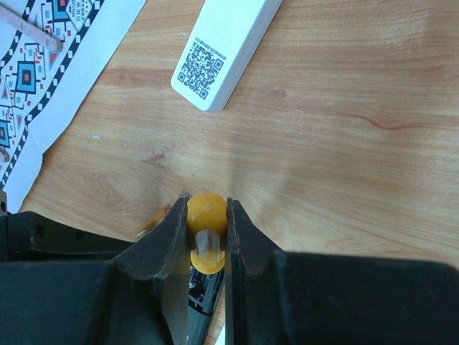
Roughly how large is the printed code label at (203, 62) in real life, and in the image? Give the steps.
True size ≈ 2.7 cm
Endpoints: (190, 88), (211, 48)
Size in the image = sqrt((211 - 190)^2 + (88 - 48)^2) = 45 px
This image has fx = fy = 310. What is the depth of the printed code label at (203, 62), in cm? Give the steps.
Depth = focal length * true size / size in the image = 310 * 2.7 / 45 = 18.6 cm
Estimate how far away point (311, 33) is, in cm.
16.7
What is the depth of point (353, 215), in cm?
17.2
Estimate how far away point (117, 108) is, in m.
0.261
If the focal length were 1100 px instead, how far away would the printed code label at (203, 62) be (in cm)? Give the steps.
Depth = focal length * true size / size in the image = 1100 * 2.7 / 45 = 66.0 cm
